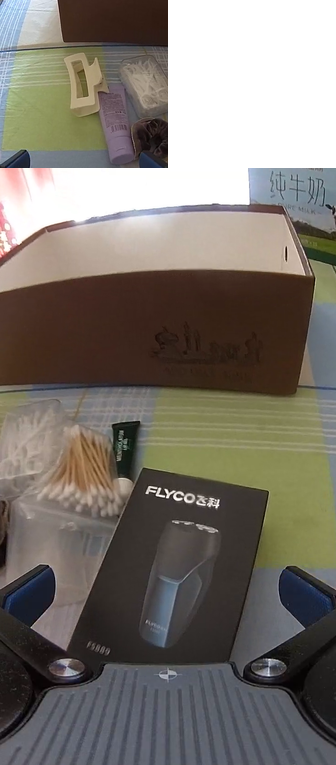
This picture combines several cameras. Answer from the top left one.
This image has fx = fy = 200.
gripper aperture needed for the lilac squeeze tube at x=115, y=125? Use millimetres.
32 millimetres
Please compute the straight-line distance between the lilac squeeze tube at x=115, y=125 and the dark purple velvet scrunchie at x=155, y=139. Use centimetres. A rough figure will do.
5 centimetres
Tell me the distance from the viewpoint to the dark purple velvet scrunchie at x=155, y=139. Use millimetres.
213 millimetres
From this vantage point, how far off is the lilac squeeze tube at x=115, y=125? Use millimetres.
230 millimetres
